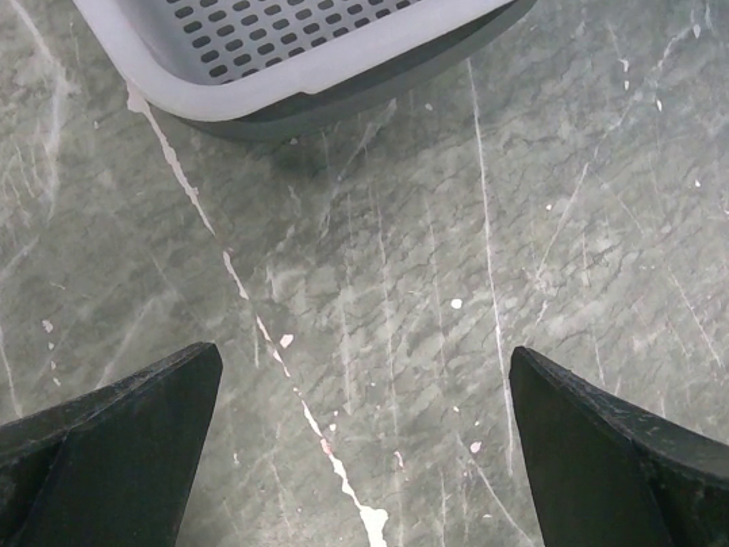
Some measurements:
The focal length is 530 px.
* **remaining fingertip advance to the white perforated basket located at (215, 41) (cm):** 23.4
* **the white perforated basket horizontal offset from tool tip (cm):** left by 10.4
